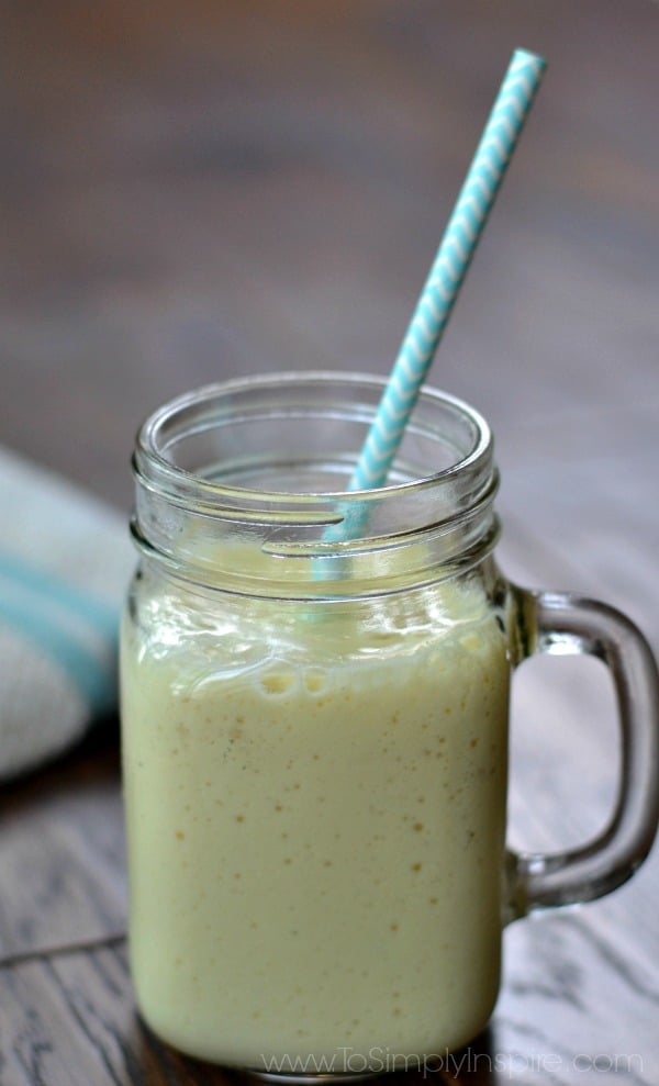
### The light blue straw at (449,270) or the point at (15,645): which one is nearer the camera? Answer in a sentence.
Of the point at (15,645) and the light blue straw at (449,270), the one nearer the lens is the light blue straw at (449,270).

### Checking: how far is the yellow smoothie at (316,825) from my camera right now? Answer in a sentence.
The yellow smoothie at (316,825) is at a depth of 18.5 inches.

### What is the direct line distance between the point at (596,798) and the light blue straw at (449,270)? Answer in a sentence.
A straight line from the point at (596,798) to the light blue straw at (449,270) would be 6.5 inches long.

### From where this photo was taken, how far away is the jar rim? Answer in a sentence.
Looking through the camera, the jar rim is about 20.7 inches away.

### How far back from the lens is the point at (596,798)? Answer in a sentence.
In camera coordinates, the point at (596,798) has a depth of 23.1 inches.

